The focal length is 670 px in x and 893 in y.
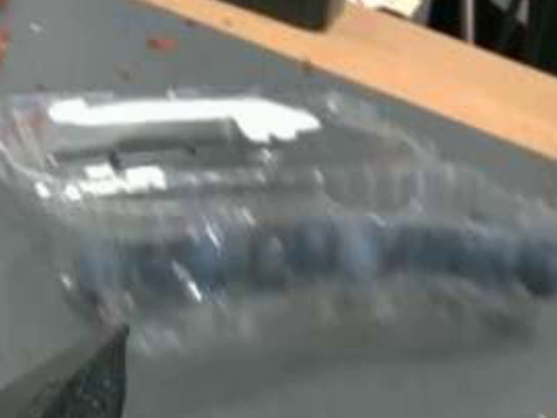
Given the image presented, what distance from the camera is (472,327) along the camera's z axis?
10.65 inches

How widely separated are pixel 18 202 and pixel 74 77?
124 mm

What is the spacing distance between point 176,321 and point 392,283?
0.287ft

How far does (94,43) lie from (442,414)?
11.83 inches

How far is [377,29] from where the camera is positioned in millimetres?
637

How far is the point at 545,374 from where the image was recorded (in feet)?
0.839

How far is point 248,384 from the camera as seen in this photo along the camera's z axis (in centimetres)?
22.0

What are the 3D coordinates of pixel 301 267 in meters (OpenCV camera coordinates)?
(0.009, 0.017, 0.254)

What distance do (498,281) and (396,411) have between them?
0.079 metres

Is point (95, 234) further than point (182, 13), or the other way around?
point (182, 13)

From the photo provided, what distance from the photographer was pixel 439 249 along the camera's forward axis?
266 mm

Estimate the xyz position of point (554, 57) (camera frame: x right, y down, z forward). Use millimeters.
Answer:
(831, -341, 1984)

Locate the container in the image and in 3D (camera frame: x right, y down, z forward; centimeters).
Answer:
(317, 252), at (1.5, 1.3, 25.5)

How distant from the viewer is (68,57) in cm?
41.1

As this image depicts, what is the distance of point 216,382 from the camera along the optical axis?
0.217 m

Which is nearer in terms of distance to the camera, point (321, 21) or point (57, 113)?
point (57, 113)

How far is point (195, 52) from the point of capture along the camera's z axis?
467mm
